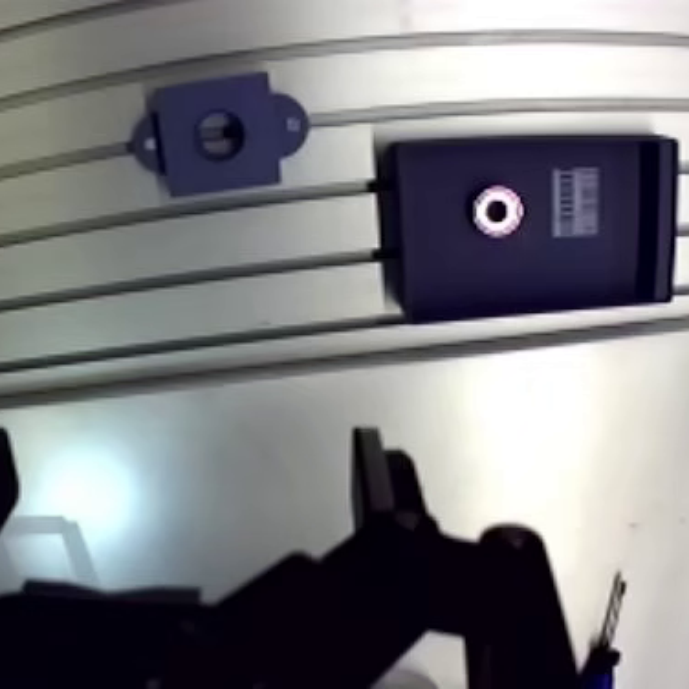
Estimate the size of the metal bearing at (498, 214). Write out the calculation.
True size ≈ 3.6 cm
Opposite edges: (498, 185), (498, 237)
Size in the image = 237 - 185 = 52 px
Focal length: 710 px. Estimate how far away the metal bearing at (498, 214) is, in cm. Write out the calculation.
Depth = focal length × true size / size in the image = 710 × 3.6 / 52 = 49.2 cm
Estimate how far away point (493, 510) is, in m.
0.570
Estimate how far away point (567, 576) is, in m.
0.603
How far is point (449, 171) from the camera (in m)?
0.467
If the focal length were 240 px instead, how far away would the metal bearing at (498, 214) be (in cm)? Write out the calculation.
Depth = focal length × true size / size in the image = 240 × 3.6 / 52 = 16.6 cm
